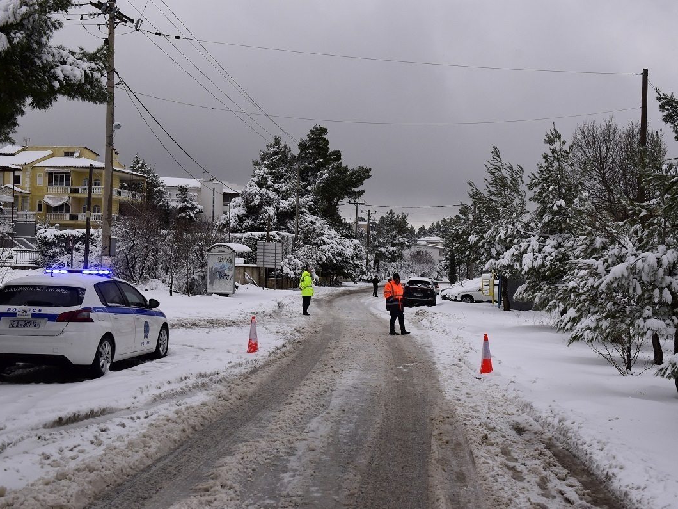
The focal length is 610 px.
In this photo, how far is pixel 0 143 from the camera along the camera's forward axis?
10163 millimetres

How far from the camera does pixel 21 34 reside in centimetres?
739

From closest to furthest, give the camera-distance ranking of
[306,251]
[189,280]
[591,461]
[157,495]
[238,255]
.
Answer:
1. [157,495]
2. [591,461]
3. [189,280]
4. [238,255]
5. [306,251]

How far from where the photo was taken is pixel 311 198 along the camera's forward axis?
55400 millimetres

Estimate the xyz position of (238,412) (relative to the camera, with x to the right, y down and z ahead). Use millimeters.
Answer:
(-1246, 1970, 7658)

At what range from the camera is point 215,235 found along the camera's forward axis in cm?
3775

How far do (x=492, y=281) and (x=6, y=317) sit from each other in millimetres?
27543

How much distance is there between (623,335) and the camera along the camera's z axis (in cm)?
1020

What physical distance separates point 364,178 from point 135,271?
129 ft

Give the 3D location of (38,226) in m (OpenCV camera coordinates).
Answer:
(-24.49, -2.24, 50.47)

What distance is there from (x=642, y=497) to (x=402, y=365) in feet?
23.7

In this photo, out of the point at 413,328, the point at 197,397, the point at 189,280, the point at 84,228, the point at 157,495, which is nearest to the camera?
the point at 157,495

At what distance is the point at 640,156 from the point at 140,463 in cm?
885

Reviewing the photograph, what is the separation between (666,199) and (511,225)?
17318mm

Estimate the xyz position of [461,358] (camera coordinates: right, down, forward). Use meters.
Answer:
(2.59, 2.19, 12.83)

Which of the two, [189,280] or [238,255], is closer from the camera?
[189,280]

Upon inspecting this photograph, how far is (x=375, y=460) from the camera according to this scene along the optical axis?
579 centimetres

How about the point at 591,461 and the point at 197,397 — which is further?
the point at 197,397

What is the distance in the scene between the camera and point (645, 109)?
20.8 metres

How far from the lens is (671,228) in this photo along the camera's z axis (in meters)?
8.88

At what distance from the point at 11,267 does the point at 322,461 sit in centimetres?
3170

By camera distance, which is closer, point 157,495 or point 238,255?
point 157,495

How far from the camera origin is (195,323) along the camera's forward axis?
1803 cm
